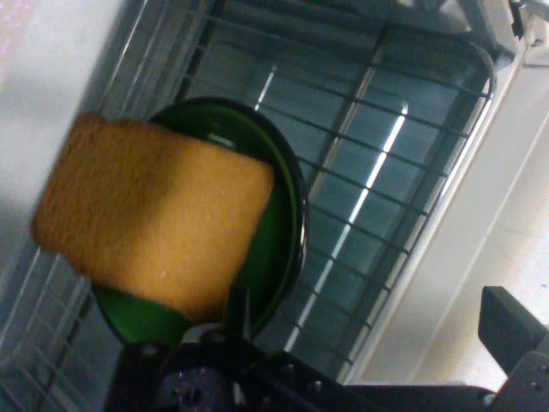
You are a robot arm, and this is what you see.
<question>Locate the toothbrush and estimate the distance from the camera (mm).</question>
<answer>This image doesn't seem to have a toothbrush in it.</answer>
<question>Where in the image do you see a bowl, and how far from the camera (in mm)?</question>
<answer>(279, 227), 309 millimetres</answer>
